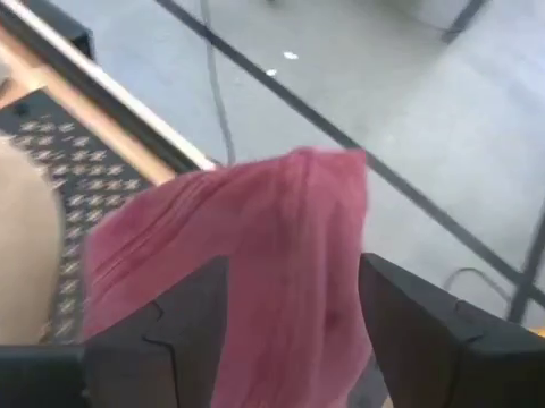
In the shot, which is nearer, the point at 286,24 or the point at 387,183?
the point at 387,183

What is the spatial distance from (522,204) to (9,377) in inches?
84.66

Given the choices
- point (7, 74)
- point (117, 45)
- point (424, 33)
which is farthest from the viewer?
point (424, 33)

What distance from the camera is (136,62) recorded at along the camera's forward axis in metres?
1.545

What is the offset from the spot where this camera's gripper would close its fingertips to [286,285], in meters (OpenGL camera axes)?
(-0.003, -0.008, -0.016)

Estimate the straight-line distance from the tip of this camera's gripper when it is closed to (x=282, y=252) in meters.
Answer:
0.019

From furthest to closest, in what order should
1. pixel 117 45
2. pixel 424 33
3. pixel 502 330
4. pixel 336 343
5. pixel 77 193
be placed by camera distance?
pixel 424 33, pixel 117 45, pixel 77 193, pixel 336 343, pixel 502 330

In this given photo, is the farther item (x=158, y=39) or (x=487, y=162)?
(x=487, y=162)

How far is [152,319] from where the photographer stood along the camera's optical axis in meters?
0.064

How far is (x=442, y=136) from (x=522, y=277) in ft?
2.431

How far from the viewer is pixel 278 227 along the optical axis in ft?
0.422

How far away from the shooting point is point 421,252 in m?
1.508

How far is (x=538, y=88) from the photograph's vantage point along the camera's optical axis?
7.493 ft

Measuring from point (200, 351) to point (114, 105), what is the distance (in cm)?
40.9

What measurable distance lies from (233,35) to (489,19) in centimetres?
186.0

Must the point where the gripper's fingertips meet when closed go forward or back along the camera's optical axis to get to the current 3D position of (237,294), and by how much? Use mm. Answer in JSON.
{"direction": "forward", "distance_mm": 22}

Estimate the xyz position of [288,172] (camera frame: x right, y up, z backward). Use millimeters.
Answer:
(6, 11, -132)

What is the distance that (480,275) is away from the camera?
153.3 centimetres

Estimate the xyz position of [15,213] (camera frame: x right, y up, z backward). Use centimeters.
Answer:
(-14.0, -0.5, -19.5)

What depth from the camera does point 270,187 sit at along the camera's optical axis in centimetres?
13.3

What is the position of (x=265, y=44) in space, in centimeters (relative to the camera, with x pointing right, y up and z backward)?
(-3.7, 78.7, -181.5)

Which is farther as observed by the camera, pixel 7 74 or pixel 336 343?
pixel 7 74

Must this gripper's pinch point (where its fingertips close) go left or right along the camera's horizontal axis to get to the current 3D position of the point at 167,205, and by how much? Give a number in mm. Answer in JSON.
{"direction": "left", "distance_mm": 50}

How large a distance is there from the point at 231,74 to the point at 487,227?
1.345 meters

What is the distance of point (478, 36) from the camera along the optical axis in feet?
7.819

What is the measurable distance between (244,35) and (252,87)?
34.2 cm

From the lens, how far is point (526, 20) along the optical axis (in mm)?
2628
